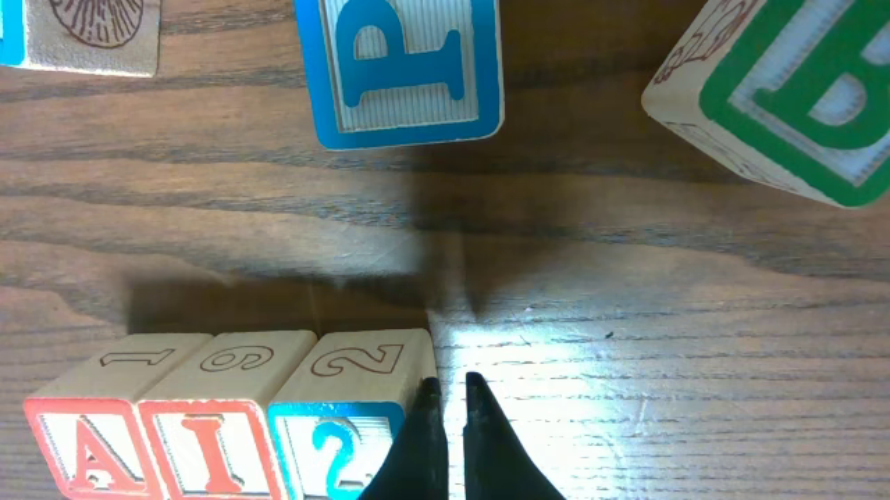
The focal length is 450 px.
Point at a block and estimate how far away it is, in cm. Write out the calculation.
Pixel: (399, 54)
Edges: (306, 75), (499, 63)
Apparent size = √((499 - 306)² + (75 - 63)²) = 193 px
True size ≈ 3.0 cm
Distance = focal length · true size / apparent size = 450 · 3.0 / 193 = 7.0 cm
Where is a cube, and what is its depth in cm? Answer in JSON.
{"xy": [344, 400], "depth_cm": 8.9}
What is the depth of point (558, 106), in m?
0.094
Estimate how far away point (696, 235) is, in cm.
9.8
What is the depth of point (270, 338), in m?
0.117
